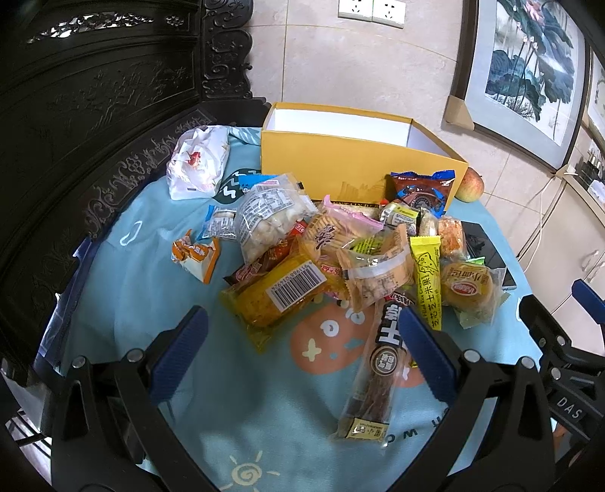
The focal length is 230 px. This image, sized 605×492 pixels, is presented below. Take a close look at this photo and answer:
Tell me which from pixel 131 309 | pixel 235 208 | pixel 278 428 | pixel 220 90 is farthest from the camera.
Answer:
pixel 220 90

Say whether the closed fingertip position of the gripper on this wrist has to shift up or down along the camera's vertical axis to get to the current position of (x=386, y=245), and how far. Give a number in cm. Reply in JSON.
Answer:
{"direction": "up", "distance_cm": 3.1}

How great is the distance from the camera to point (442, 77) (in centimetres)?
43.4

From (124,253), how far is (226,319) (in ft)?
0.549

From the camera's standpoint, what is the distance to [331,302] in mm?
244

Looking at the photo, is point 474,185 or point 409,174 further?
point 474,185

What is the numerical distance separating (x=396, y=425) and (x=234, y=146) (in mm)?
593

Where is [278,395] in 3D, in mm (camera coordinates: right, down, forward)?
(-20, 134, 170)

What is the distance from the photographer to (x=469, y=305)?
0.620 feet

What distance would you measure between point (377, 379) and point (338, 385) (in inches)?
1.64

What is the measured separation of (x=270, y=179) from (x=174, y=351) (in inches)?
8.54

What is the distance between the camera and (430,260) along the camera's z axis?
21.4cm

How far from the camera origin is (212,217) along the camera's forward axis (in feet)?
0.989

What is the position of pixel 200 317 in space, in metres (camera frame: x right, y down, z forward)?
(-0.046, 0.035, 0.095)

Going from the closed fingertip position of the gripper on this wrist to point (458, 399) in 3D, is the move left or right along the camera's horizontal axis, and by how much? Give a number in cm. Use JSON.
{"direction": "right", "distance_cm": 4.4}

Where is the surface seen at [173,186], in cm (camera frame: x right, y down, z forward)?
(-21.2, -9.0, 33.6)

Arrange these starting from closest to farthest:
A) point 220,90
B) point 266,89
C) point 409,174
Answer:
1. point 409,174
2. point 220,90
3. point 266,89

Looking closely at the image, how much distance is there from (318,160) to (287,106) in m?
0.233

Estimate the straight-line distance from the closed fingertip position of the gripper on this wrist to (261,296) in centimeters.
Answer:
7.9

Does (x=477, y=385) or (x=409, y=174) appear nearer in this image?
(x=477, y=385)

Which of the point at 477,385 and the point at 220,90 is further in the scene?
the point at 220,90

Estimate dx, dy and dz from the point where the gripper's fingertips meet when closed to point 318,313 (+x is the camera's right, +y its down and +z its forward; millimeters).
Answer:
(18, 40, 103)

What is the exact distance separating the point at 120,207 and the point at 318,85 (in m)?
0.544

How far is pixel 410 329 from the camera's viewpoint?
3.68 inches

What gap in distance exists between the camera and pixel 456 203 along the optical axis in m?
0.422

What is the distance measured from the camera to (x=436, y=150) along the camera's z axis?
0.371 meters

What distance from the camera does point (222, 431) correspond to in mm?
138
